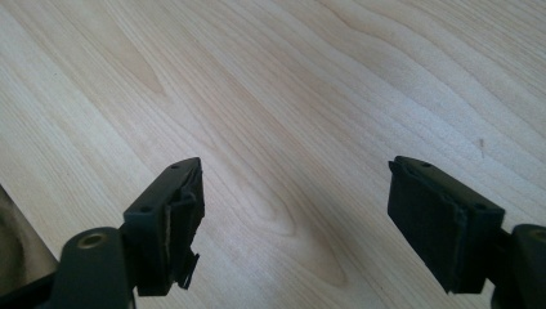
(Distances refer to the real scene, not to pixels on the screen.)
How much distance lies between the point at (304, 231) and the point at (383, 291), point to point?
=> 5 centimetres
Please give distance of the point at (316, 160) from the point at (466, 249).
=> 10 centimetres
How far away does the point at (62, 174) sit from the point where this was shot?
=> 18 centimetres
I'm wondering how far the point at (62, 174) is from the point at (68, 224).
=> 3 centimetres
Please identify which of the point at (383, 291) and the point at (466, 249) is nearest the camera.
=> The point at (466, 249)
